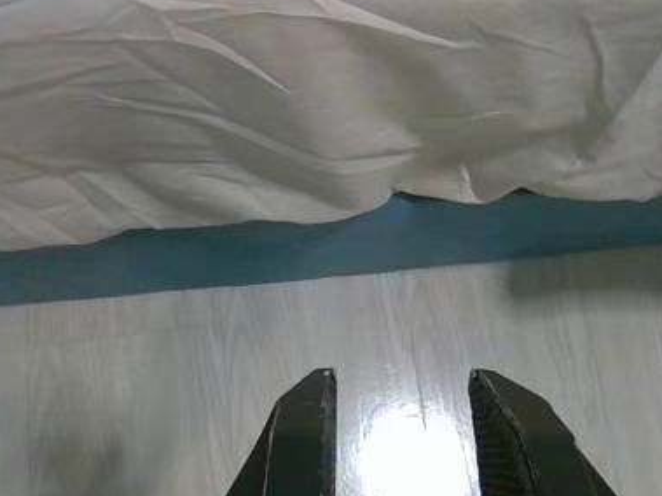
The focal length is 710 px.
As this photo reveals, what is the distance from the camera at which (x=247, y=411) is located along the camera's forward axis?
0.668 m

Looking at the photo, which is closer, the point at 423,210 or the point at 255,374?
the point at 423,210

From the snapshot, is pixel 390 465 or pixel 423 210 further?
pixel 390 465

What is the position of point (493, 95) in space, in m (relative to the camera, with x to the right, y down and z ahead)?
(0.088, -0.082, 0.384)

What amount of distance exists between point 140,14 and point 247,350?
1.394 feet

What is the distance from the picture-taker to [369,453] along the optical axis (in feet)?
2.172

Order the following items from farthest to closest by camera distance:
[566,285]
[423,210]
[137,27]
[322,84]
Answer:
[566,285], [423,210], [322,84], [137,27]

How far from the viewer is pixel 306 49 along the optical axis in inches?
13.21

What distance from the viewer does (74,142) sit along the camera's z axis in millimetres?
398

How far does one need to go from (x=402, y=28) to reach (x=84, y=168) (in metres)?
0.212

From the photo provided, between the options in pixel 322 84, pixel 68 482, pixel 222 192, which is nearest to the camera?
pixel 322 84

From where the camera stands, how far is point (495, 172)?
0.471m

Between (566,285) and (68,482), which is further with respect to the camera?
(566,285)

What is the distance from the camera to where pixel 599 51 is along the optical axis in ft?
1.189

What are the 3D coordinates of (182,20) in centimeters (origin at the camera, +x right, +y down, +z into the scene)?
(-6.3, -9.7, 31.3)

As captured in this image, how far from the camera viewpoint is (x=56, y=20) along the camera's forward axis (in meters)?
0.312

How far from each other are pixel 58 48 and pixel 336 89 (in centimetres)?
13.0

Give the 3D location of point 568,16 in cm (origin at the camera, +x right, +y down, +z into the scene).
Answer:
(11.3, -10.9, 34.0)

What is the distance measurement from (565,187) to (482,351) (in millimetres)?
266

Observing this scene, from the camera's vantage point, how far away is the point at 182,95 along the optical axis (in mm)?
361

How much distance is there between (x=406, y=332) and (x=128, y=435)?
283mm

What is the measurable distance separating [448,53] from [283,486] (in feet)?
0.997

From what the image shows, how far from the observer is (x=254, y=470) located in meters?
0.083
